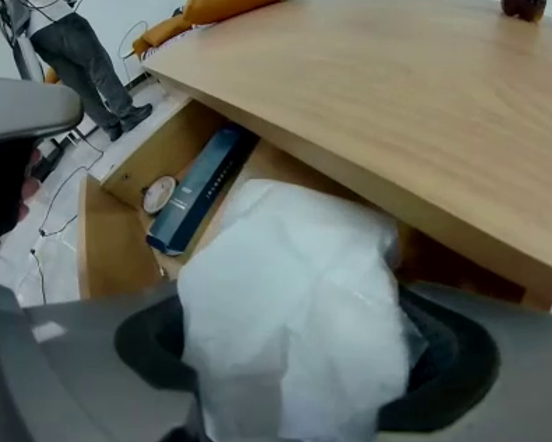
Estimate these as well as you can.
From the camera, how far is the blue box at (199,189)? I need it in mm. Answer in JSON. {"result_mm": 208}
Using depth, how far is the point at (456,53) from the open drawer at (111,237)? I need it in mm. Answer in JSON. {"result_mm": 295}
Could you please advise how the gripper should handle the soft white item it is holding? Hold it with a gentle grip and keep it clear of the wooden edges so it doesn't snag or tear.
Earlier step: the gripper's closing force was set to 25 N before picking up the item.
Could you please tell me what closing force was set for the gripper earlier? 25 N
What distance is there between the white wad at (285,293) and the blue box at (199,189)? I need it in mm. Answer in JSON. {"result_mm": 171}
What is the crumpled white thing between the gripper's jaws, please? A wad of tissue or thin cloth
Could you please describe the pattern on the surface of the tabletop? It has a light wood grain with fine streaks.
